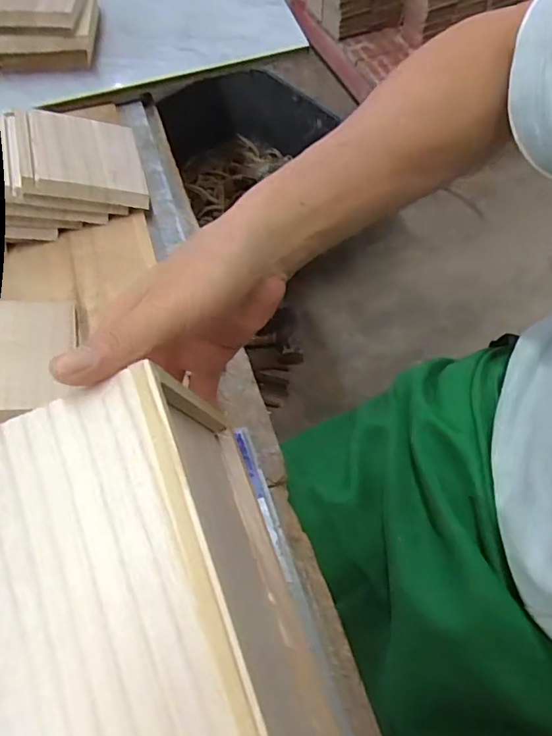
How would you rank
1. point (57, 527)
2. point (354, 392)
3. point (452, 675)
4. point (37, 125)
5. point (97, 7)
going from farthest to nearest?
1. point (354, 392)
2. point (97, 7)
3. point (37, 125)
4. point (452, 675)
5. point (57, 527)

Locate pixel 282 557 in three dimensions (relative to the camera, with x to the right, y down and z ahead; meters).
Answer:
(0.004, 0.115, 0.316)

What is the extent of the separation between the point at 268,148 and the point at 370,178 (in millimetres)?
1248

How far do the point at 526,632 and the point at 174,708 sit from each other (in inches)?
8.73

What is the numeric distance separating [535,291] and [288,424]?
0.686 meters

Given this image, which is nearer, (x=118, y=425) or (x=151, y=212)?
(x=118, y=425)

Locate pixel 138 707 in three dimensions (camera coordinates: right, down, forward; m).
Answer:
(-0.047, 0.116, 0.178)

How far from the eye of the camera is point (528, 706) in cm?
29.9

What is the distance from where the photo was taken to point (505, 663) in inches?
11.88

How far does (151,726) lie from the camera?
6.88 inches

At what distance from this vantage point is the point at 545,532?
282 mm

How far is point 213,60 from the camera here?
511 millimetres

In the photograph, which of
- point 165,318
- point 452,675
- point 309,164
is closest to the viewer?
point 165,318

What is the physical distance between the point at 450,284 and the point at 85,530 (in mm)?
1159

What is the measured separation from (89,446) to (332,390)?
0.920 meters

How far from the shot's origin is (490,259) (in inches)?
50.39

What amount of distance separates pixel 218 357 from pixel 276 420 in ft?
2.556

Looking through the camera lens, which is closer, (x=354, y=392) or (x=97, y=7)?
(x=97, y=7)

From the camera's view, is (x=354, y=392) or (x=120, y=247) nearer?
(x=120, y=247)

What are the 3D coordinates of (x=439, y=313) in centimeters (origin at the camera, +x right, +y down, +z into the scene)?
(37.9, -12.6, 121.4)

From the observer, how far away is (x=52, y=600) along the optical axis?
0.640 ft

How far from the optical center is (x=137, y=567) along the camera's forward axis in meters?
0.196

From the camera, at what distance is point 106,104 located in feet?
1.633
